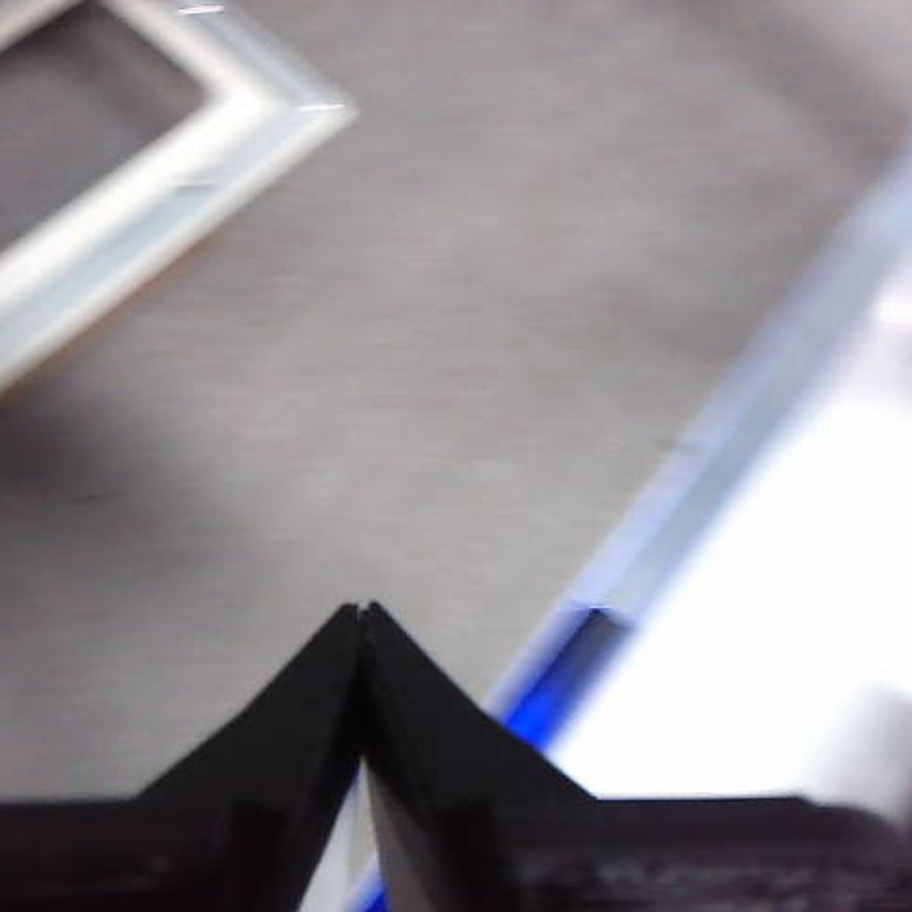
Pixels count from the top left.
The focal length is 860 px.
[request] How far to go forward till I'm level with the blue strip at [555, 665]? No need to be exact. Tell me briefly.
[reply] 21 cm.
[request] Before approaching the blue strip at [555, 665], how far must I move horizontally and vertically to be lined up? No need to be exact. Answer in a sentence.
[reply] Move 8 cm to the right and 14 cm down.
